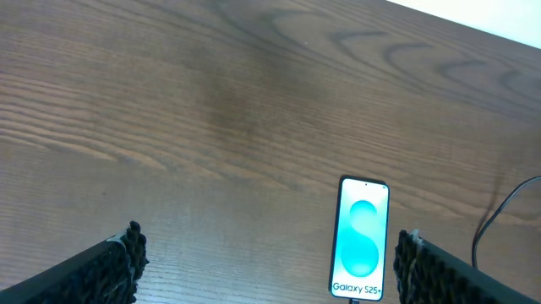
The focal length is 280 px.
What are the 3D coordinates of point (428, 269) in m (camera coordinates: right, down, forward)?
(0.047, 0.036, 0.082)

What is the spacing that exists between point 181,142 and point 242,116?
0.088m

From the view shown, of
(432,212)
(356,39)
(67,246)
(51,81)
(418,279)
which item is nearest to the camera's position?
(418,279)

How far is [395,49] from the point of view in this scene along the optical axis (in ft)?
1.506

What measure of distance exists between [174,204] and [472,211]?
44.9 cm

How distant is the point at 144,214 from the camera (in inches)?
13.01

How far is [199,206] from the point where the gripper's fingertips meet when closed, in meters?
0.269

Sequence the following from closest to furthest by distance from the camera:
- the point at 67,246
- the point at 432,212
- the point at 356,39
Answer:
the point at 67,246 → the point at 432,212 → the point at 356,39

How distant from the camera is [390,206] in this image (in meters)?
0.402

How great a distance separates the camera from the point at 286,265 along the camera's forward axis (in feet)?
1.163

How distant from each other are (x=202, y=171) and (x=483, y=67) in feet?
1.720

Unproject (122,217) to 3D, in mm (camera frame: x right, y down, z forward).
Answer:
(-180, 78, 325)

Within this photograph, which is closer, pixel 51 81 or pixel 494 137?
pixel 51 81

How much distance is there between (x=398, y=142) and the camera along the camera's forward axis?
426 millimetres

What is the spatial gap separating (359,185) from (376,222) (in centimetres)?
5.6

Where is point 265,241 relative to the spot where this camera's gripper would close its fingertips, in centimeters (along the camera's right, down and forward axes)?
(-0.9, 8.2, 25.9)

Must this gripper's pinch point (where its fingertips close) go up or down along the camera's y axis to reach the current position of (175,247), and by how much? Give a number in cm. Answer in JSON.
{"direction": "down", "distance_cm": 8.2}

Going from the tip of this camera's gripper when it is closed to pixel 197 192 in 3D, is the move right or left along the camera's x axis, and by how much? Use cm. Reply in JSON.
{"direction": "left", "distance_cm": 9.5}

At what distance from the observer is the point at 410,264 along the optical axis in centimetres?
9.1

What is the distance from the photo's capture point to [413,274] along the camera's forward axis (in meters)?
0.090

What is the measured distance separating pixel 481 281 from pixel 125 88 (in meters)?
0.392

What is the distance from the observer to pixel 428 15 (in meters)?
0.490

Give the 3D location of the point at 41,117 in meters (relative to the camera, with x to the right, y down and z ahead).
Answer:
(-0.277, -0.041, 0.326)

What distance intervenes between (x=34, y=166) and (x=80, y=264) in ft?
1.099

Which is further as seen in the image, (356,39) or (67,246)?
(356,39)

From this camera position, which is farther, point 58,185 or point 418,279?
point 58,185

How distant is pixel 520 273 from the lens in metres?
0.428
